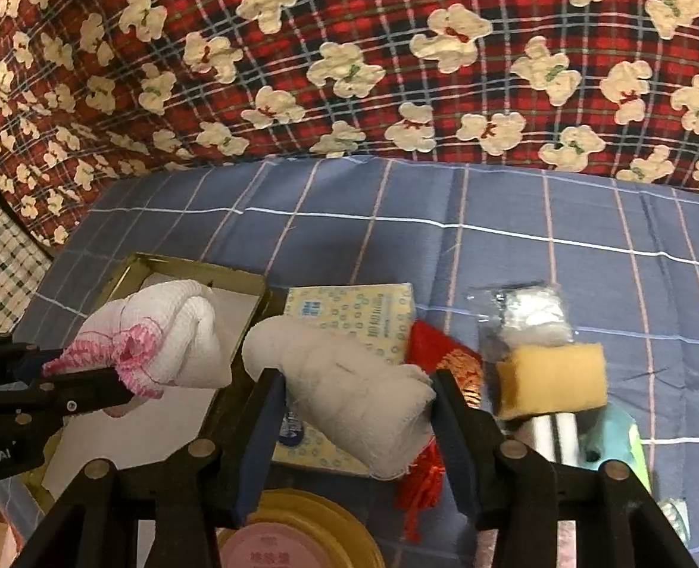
As seen in the photo, which lies farther from the camera: the spot at 104,331 or the spot at 144,91? Reply in plain English.
Answer:
The more distant is the spot at 144,91.
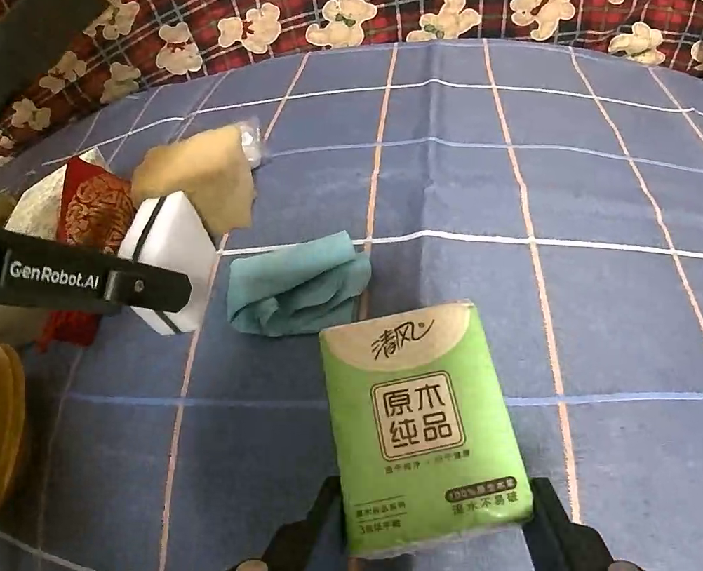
As seen in the photo, which lies farther from the camera: the spot at 688,466 or the spot at 360,209? Reply in plain English.
Answer:
The more distant is the spot at 360,209.
